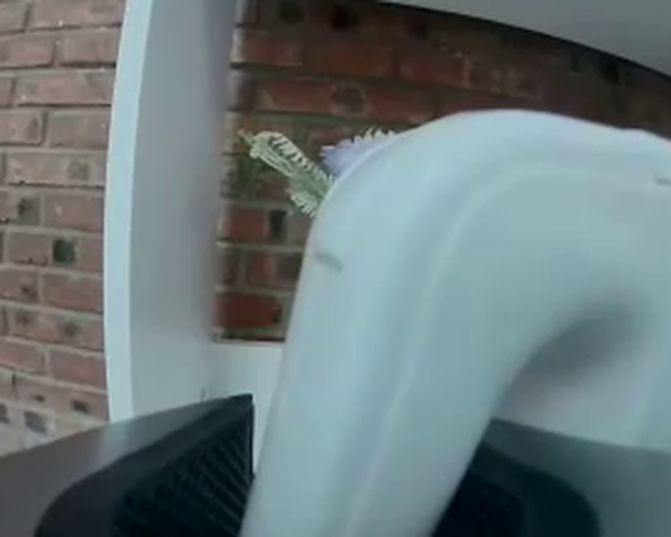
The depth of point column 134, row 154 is 170 millimeters.
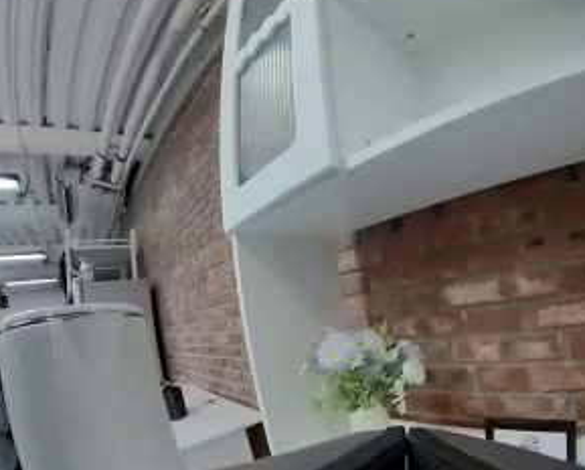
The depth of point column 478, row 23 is 453 millimeters.
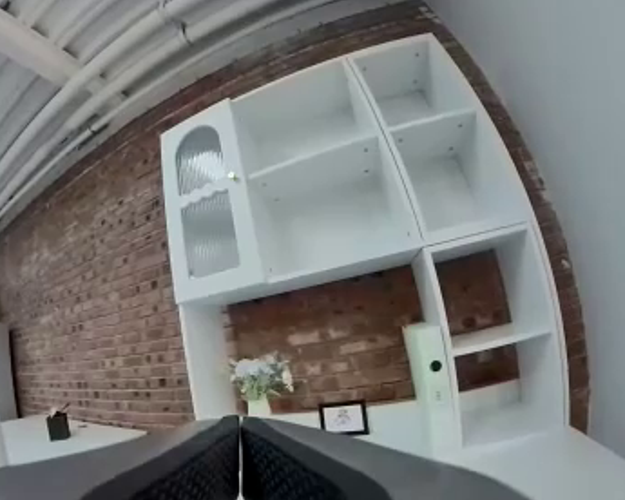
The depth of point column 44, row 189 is 1628 millimeters.
